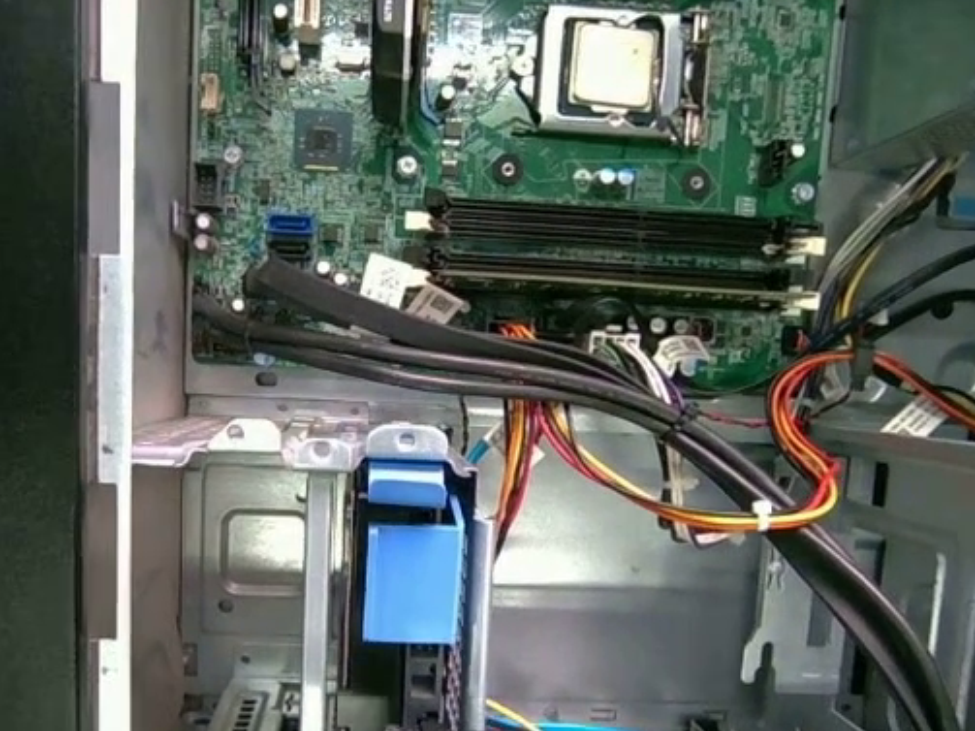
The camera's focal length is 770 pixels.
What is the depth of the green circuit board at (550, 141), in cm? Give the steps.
Real size ≈ 24.5 cm
Opposite edges: (192, 141), (820, 141)
Apparent size = 820 - 192 = 628 px
Depth = focal length × real size / apparent size = 770 × 24.5 / 628 = 30.0 cm
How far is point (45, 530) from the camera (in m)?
0.14
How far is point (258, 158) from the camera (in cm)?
28.9
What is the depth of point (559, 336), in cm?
28.7
